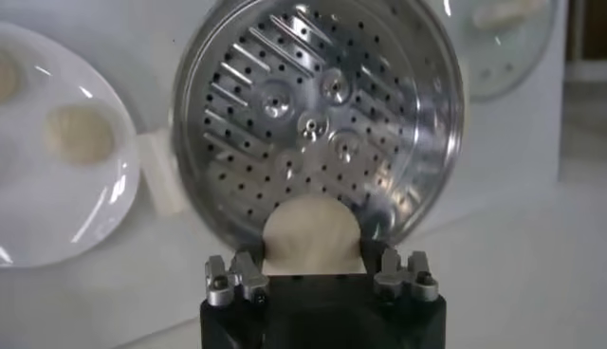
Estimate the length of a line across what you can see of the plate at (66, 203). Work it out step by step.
Actual size ≈ 28.4 cm
Opposite edges: (69, 51), (69, 257)
Apparent size = 257 - 51 = 206 px
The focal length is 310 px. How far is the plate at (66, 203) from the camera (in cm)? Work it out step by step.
Depth = focal length * actual size / apparent size = 310 * 28.4 / 206 = 42.7 cm
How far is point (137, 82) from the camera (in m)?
0.433
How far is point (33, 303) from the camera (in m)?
0.470
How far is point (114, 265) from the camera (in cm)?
48.8
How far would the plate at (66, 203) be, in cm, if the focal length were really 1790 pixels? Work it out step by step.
Depth = focal length * actual size / apparent size = 1790 * 28.4 / 206 = 246.8 cm
